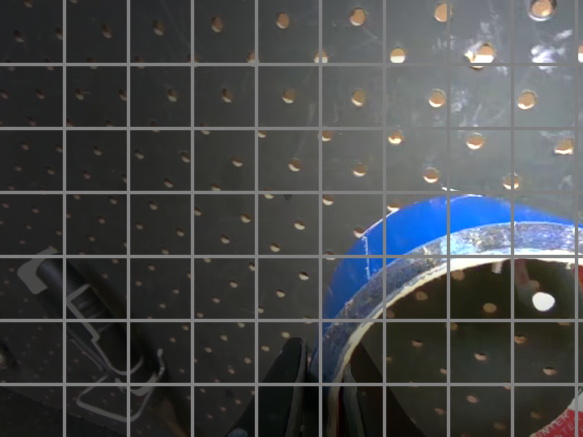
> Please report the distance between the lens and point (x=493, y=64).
about 113 mm
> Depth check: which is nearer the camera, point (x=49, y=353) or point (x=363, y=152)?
point (x=363, y=152)
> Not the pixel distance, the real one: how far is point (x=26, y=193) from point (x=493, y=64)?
about 251 mm
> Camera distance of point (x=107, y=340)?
about 238 mm
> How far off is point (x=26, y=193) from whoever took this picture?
about 242 mm
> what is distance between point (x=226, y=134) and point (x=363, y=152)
about 59 mm
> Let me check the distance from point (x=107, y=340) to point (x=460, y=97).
about 225 mm
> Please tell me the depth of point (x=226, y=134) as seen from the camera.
about 167 mm
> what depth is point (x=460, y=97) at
about 121 mm
